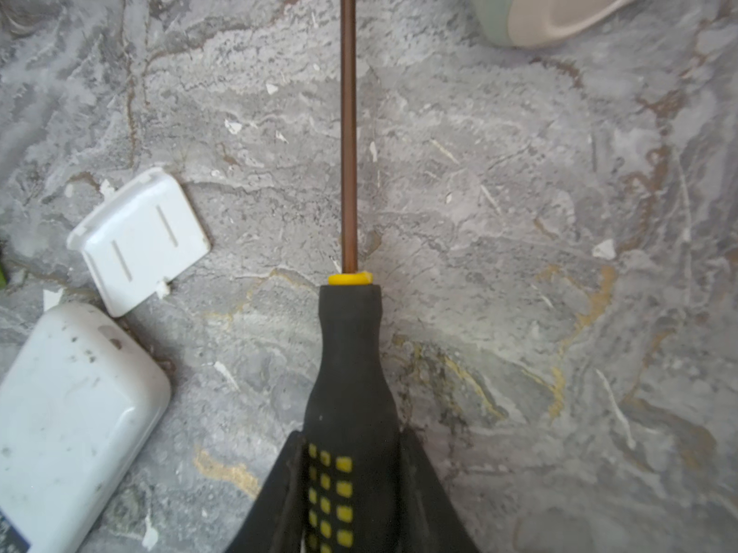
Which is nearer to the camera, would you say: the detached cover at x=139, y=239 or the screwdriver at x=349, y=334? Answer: the screwdriver
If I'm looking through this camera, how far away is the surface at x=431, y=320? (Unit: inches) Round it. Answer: 4 inches
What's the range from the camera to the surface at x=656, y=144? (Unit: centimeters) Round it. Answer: 10 centimeters
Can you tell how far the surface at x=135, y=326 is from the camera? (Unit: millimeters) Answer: 116 millimeters
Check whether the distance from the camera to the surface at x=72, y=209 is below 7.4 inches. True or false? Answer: true
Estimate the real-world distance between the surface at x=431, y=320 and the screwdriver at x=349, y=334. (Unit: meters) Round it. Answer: 0.03 meters
